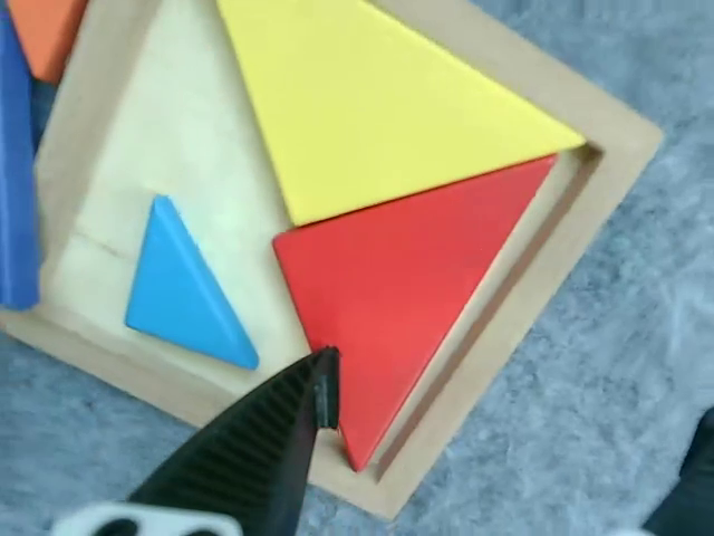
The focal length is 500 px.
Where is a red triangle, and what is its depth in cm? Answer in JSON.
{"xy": [383, 276], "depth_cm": 12.1}
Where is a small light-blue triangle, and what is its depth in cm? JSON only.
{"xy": [180, 306], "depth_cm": 12.3}
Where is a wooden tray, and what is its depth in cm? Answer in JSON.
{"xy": [152, 112], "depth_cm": 11.9}
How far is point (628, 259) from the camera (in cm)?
12.8
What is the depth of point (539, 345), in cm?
13.5
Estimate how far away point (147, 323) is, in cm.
12.5
